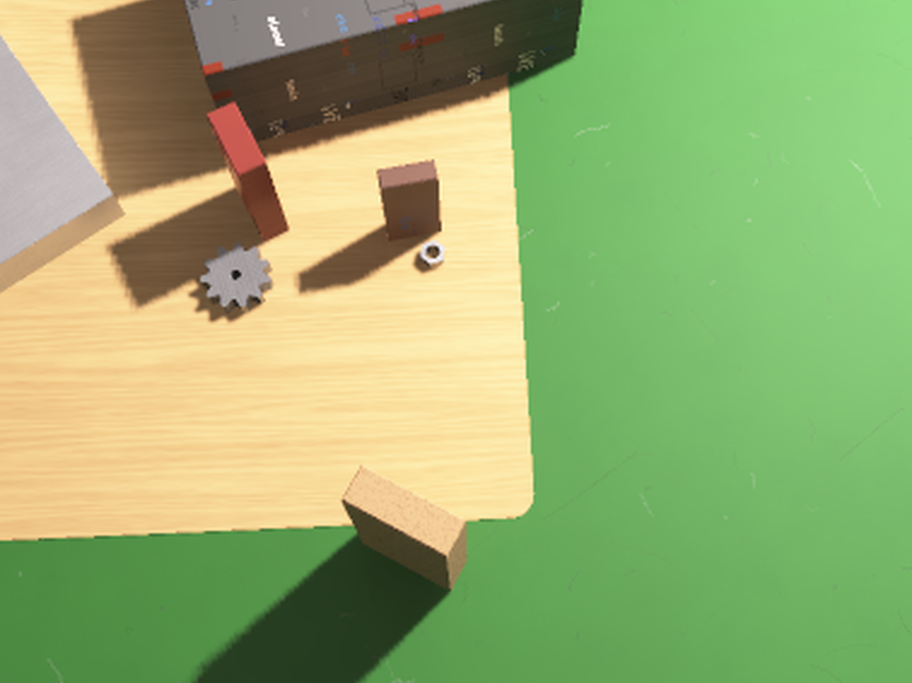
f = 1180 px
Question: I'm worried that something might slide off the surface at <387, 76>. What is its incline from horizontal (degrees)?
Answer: 90 deg

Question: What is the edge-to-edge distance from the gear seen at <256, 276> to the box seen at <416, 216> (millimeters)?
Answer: 67 mm

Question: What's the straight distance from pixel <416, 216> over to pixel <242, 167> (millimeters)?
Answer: 102 mm

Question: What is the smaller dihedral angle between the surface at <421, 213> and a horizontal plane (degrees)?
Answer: 90 deg

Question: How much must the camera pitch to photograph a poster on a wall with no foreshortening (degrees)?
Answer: 71 deg

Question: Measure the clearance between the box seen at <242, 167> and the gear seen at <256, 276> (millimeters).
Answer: 7 mm

